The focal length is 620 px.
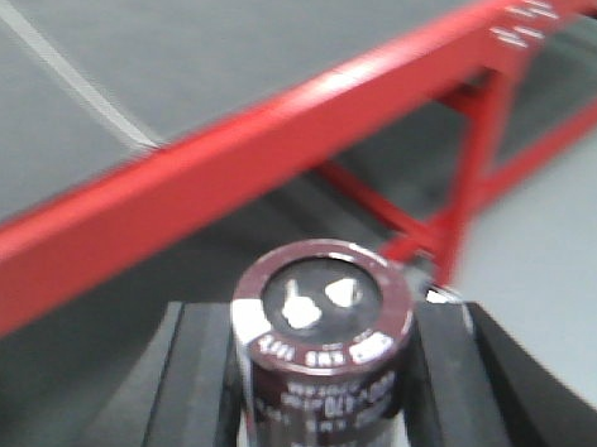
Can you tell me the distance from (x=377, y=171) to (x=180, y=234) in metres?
1.122

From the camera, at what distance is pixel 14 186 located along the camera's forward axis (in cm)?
57.7

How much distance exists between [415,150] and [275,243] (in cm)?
51.5

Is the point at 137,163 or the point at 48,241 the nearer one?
the point at 48,241

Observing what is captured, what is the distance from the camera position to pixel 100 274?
0.576 meters

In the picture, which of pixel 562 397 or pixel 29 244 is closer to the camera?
pixel 562 397

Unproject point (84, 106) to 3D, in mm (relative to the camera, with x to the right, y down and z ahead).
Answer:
(-224, -123, 661)

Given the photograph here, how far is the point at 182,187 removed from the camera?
23.97 inches

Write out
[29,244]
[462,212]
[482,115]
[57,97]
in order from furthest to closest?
[462,212], [482,115], [57,97], [29,244]

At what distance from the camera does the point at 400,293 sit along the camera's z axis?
0.363ft

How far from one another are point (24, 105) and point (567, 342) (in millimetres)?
1109

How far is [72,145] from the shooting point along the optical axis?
24.22 inches

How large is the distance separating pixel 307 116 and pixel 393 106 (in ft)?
0.427

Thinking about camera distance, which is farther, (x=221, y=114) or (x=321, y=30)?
(x=321, y=30)

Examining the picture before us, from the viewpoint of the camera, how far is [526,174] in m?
1.634

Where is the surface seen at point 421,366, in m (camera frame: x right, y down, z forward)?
(0.020, 0.023, 0.102)

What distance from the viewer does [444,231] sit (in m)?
1.195

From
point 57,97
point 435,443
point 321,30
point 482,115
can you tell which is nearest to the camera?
point 435,443

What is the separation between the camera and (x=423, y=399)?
0.321 feet

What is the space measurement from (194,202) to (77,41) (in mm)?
286

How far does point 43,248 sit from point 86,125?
6.11 inches

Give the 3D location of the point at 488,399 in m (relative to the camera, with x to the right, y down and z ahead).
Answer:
(0.028, 0.026, 0.095)

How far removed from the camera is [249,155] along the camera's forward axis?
0.645m
